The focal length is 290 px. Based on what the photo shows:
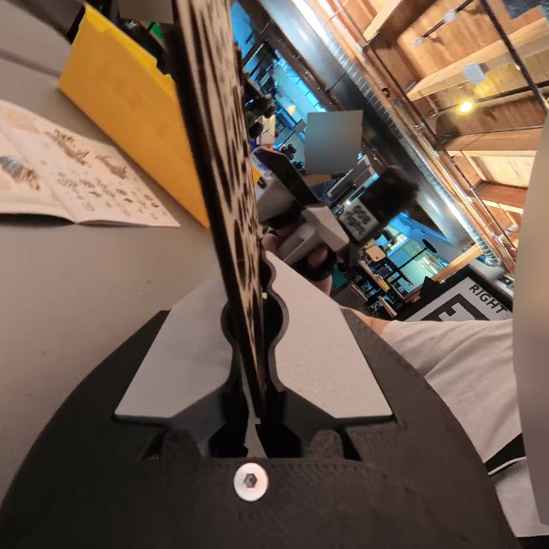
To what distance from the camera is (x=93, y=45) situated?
34.9 centimetres

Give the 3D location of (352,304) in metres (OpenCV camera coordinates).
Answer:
(1.182, 0.471, 4.473)

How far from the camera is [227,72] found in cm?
7.0

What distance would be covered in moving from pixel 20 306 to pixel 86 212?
0.115 meters

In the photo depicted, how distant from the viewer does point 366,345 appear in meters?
0.083

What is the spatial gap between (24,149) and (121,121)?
7.24 inches

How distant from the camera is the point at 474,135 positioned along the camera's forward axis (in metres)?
5.163

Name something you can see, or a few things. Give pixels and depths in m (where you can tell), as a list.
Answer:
- wooden sheet [213, 123]
- worktop [64, 309]: 0.166 m

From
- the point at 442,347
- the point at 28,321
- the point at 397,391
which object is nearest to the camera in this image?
the point at 397,391

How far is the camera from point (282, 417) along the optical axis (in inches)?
2.98

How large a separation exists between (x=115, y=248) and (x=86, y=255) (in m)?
0.033

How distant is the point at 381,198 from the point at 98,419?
315 mm

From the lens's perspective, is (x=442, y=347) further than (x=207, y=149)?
Yes

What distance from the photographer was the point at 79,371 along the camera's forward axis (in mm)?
149

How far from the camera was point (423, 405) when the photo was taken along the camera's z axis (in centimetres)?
6.7

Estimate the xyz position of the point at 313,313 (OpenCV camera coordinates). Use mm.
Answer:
(13, 13, 94)

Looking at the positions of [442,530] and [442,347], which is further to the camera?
[442,347]

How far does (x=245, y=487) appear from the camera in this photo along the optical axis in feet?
0.167
